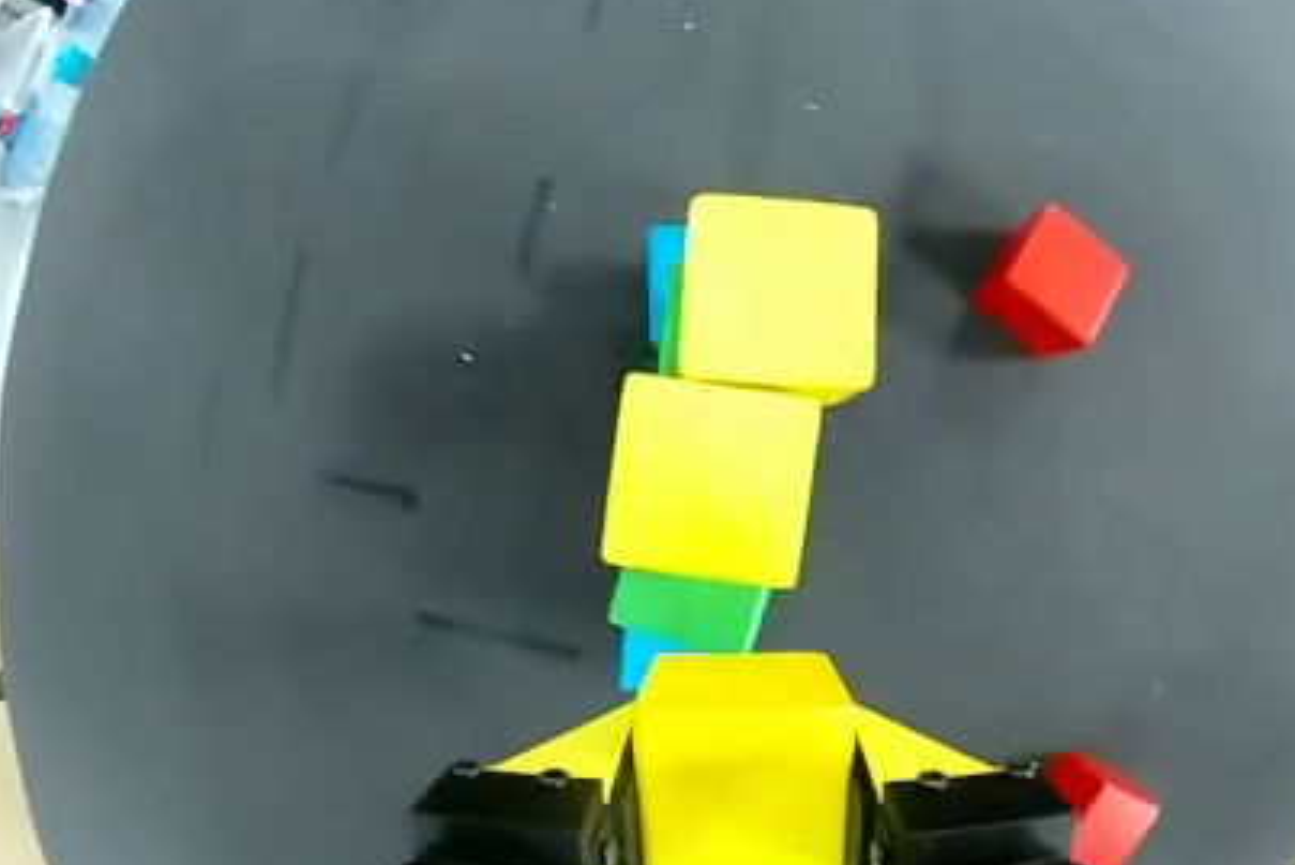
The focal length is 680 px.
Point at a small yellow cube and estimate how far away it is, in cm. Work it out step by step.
Pixel: (714, 461)
Edge pixels: (611, 467), (808, 496)
Size in the image = sqrt((808 - 611)**2 + (496 - 467)**2) = 199 px
Actual size ~ 3.1 cm
Distance = focal length * actual size / size in the image = 680 * 3.1 / 199 = 10.6 cm
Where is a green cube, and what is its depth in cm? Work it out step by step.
Pixel: (705, 619)
Edge pixels: (610, 602), (760, 624)
Size in the image = sqrt((760 - 610)**2 + (624 - 602)**2) = 152 px
Actual size ~ 3.0 cm
Distance = focal length * actual size / size in the image = 680 * 3.0 / 152 = 13.4 cm
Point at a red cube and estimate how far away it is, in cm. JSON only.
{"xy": [1049, 291], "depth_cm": 16.5}
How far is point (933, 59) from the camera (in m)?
0.194
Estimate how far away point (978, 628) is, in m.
0.195
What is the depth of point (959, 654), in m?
0.195
